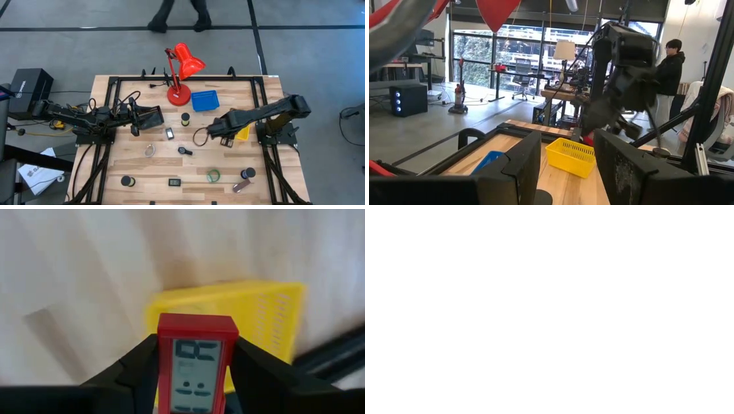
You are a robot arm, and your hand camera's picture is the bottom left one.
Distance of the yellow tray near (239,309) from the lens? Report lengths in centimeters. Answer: 26.0 centimeters.
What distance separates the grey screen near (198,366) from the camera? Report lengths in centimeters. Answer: 9.8 centimeters.
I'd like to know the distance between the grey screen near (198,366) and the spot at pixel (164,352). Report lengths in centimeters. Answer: 1.7 centimeters.
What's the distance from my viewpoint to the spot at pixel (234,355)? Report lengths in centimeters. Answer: 9.6 centimeters.
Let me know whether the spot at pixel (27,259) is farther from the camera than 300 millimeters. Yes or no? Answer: No.
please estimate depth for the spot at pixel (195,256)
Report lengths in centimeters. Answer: 22.0 centimeters.
